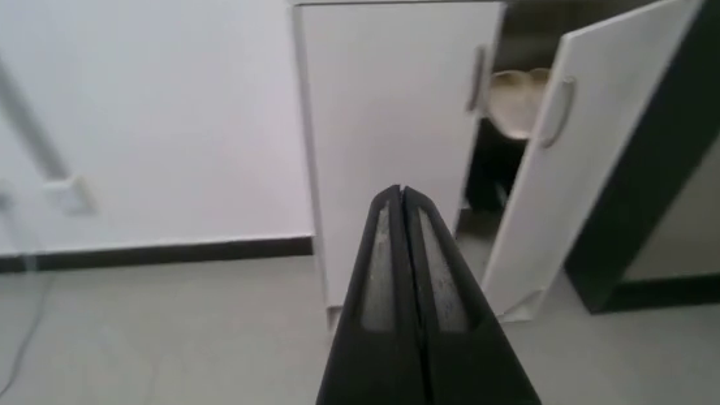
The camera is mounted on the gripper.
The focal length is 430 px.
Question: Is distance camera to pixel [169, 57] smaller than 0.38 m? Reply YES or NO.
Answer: NO

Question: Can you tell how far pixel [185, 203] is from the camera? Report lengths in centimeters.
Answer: 109.0 cm.

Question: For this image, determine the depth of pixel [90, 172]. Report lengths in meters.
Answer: Estimated at 1.004 m.

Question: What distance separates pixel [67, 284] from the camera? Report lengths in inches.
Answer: It's 46.6 in away.

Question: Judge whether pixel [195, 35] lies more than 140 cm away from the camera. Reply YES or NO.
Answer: NO

